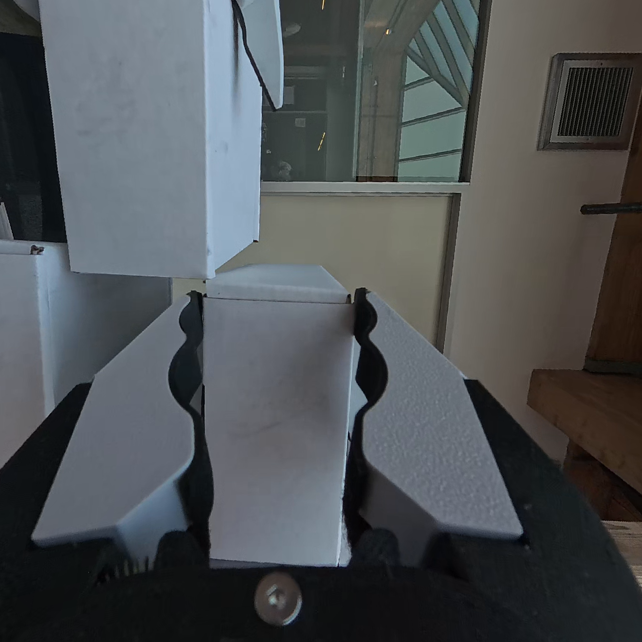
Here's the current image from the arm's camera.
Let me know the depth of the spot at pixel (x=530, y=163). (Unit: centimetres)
208.7

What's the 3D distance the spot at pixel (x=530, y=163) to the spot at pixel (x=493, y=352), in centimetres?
99.7

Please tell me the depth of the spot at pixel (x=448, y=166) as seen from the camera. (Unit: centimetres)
213.2

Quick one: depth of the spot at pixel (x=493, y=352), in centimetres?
232.9

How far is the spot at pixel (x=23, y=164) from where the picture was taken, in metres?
0.738

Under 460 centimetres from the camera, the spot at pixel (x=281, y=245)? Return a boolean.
True

